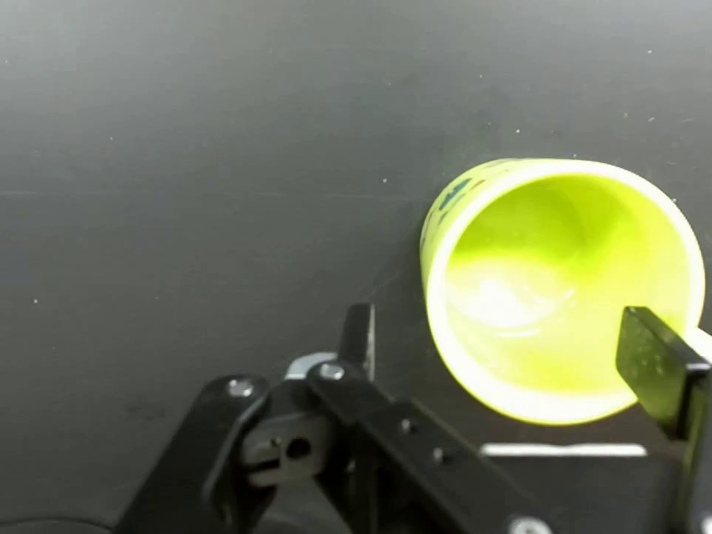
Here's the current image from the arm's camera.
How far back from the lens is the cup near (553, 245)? 0.252 m
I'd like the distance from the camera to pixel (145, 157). 0.262 m
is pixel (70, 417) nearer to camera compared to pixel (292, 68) no
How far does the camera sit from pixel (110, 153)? 0.263 m
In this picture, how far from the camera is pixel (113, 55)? 0.253 m
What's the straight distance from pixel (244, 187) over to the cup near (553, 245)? 0.149 m
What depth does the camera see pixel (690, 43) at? 0.232 m
